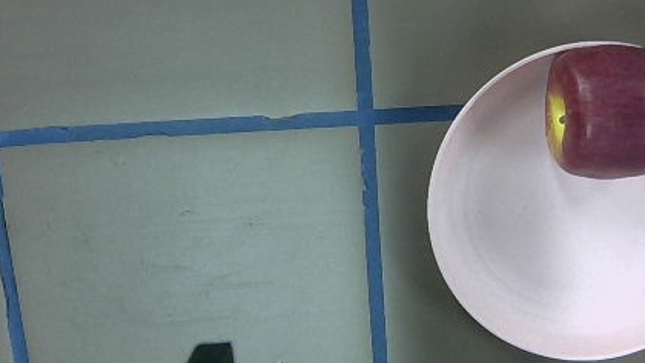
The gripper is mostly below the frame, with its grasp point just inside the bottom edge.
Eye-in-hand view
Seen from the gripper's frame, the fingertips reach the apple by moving 0.098 metres right, 0.039 metres up and 0.233 metres forward.
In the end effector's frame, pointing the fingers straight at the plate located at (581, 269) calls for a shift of 0.101 metres right and 0.078 metres down.
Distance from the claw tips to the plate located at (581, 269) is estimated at 0.327 metres.
